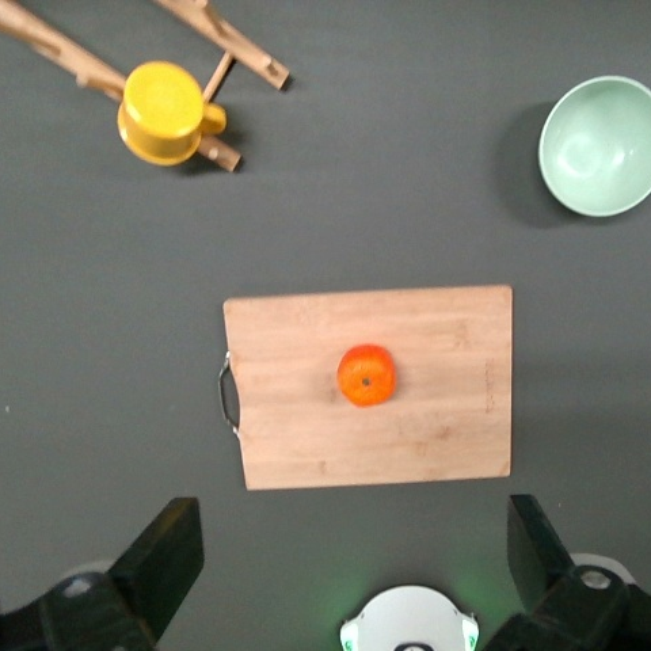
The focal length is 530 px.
Question: Measured only along the gripper's pointing direction, how far away from the fingertips is the yellow cup at (163, 115), in centimetres? Tell me briefly.
Answer: 31.8 centimeters along the approach axis.

Question: left/right distance from the fingertips to the yellow cup at (163, 115)
Give it in centimetres. Tell me briefly.
Answer: 19.0 centimeters left, roughly.

